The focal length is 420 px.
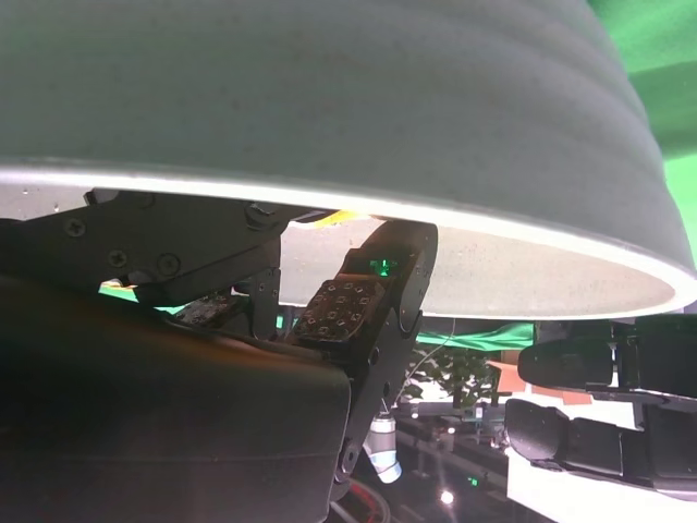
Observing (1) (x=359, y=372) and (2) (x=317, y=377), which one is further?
(1) (x=359, y=372)

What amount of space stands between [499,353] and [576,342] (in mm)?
2364

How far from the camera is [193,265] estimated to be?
0.096 m

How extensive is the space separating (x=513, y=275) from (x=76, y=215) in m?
0.157

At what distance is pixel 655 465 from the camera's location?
0.604ft

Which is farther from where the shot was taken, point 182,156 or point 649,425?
point 649,425

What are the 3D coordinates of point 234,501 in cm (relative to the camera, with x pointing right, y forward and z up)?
(-2.3, 8.0, -4.6)

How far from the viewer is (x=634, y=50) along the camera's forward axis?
0.475 feet

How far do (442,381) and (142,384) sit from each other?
4613 millimetres

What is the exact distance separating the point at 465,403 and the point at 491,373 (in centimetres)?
43.1

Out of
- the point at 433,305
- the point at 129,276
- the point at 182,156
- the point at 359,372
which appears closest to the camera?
the point at 182,156

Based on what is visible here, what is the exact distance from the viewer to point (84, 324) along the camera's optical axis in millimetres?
66

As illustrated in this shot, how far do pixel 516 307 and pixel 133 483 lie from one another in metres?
0.153

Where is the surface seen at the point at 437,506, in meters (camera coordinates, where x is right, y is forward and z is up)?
(0.917, 4.626, -2.700)

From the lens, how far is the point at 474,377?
4.363 metres

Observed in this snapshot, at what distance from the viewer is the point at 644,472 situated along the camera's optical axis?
0.622ft

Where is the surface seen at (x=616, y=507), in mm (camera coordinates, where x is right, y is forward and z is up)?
(1296, 2066, -1215)

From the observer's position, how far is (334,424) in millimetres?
95

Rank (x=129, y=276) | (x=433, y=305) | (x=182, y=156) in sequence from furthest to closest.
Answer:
1. (x=433, y=305)
2. (x=129, y=276)
3. (x=182, y=156)

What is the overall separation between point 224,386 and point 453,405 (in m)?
4.747

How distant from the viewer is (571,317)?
150mm

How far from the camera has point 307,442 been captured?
9.0 cm
